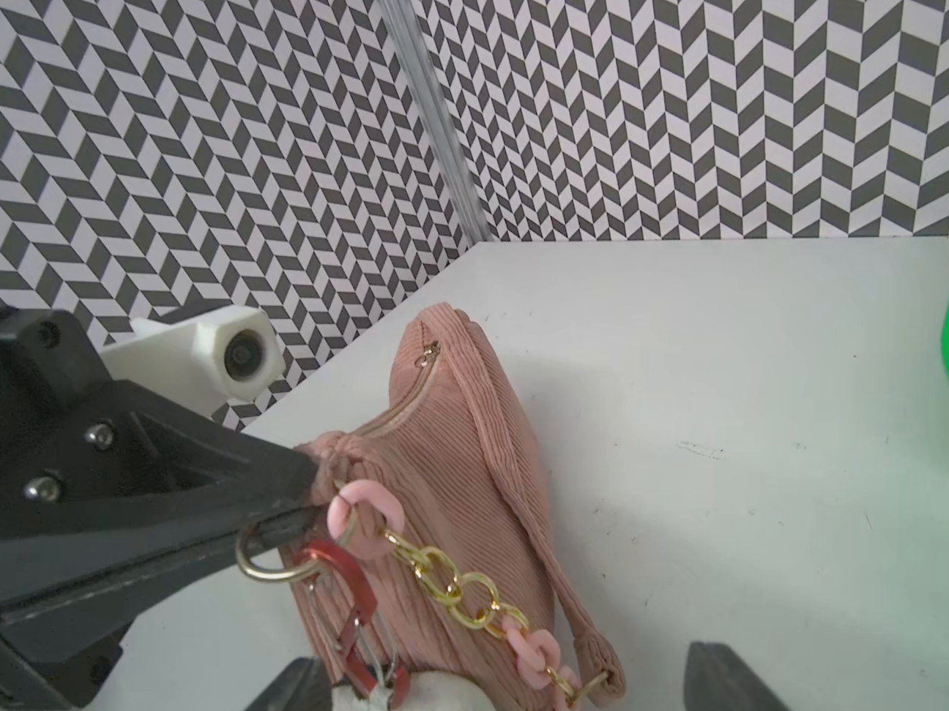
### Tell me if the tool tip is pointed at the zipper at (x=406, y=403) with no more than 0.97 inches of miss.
No.

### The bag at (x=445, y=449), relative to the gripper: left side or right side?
Left.

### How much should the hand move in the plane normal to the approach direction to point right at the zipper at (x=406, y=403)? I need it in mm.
Left: 35 millimetres; down: 39 millimetres.

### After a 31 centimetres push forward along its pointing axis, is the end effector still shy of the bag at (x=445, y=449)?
No.

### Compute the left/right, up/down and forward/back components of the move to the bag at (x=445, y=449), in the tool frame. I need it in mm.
Left: 12 millimetres; down: 45 millimetres; forward: 139 millimetres.

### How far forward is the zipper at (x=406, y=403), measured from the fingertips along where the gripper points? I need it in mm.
Roughly 172 millimetres.

